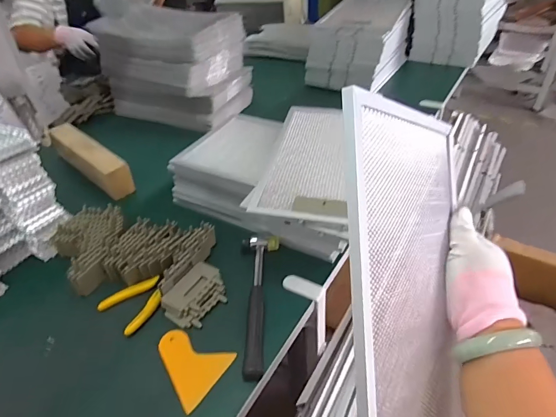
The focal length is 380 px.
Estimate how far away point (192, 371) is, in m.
0.488
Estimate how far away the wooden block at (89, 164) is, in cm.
82.2
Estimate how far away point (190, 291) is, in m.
0.545
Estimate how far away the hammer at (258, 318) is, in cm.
55.2
